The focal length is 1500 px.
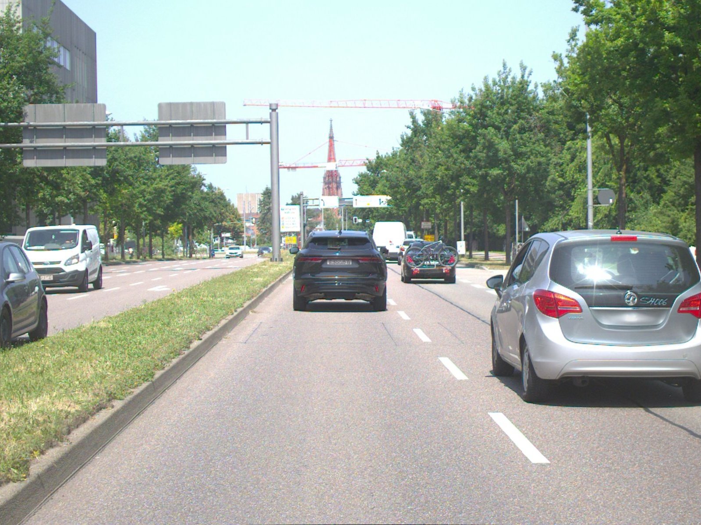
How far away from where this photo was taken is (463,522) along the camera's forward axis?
805 cm

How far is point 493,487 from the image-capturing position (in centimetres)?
913

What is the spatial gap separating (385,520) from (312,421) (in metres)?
4.30

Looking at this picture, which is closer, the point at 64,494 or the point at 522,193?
the point at 64,494

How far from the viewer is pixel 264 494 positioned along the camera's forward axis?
8.81 meters

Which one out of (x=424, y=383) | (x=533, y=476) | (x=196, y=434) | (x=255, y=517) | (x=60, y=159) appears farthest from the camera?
(x=60, y=159)

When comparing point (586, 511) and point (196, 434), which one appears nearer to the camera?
point (586, 511)

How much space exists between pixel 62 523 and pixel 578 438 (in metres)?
4.72

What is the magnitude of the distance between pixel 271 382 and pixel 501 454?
5.28 metres

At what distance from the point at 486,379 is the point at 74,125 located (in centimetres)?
5954

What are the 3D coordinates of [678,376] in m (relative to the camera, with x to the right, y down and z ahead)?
(2.74, 0.95, 12.51)

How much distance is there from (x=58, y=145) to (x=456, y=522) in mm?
66913

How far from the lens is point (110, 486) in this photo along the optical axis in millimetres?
9075

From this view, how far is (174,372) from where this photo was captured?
14794 mm

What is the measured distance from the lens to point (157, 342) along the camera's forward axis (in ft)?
57.9

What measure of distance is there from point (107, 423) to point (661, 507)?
4.12 m

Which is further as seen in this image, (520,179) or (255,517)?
(520,179)

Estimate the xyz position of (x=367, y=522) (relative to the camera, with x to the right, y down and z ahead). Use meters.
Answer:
(0.09, 1.38, 8.04)

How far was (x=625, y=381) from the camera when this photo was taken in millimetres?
12465

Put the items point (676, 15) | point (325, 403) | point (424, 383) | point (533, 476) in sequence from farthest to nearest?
point (676, 15) → point (424, 383) → point (325, 403) → point (533, 476)

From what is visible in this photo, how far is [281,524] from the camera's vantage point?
26.1 feet

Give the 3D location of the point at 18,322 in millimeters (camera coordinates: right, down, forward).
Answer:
(-4204, 756, 19058)

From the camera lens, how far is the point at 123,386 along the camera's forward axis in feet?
41.4
